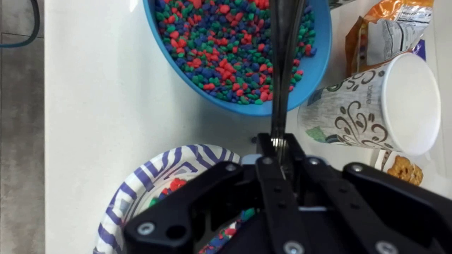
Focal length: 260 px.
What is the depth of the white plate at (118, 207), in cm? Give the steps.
Real size ≈ 10.5 cm
Opposite edges: (97, 234), (215, 145)
Size in pixels = √((215 − 97)² + (234 − 145)²) = 148 px
Distance from the camera = focal length × real size ÷ size in pixels = 260 × 10.5 ÷ 148 = 18.4 cm
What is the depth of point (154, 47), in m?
0.233
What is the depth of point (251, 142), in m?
0.276
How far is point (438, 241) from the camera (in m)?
0.090
